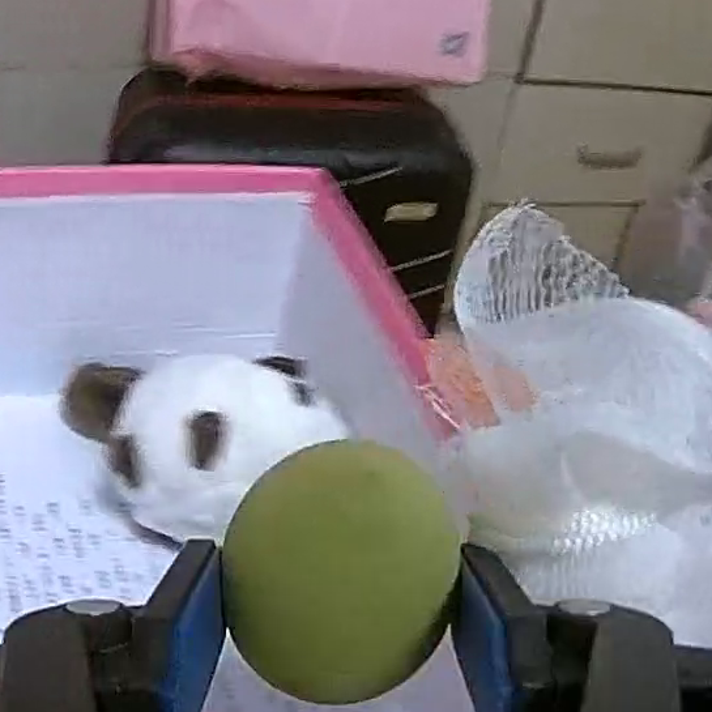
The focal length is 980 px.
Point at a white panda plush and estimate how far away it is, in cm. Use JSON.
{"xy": [191, 429], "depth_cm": 30.6}
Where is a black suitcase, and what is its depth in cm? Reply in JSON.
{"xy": [395, 157], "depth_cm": 91.6}
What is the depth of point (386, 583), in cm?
12.9
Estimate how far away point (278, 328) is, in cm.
39.6
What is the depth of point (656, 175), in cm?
132.5
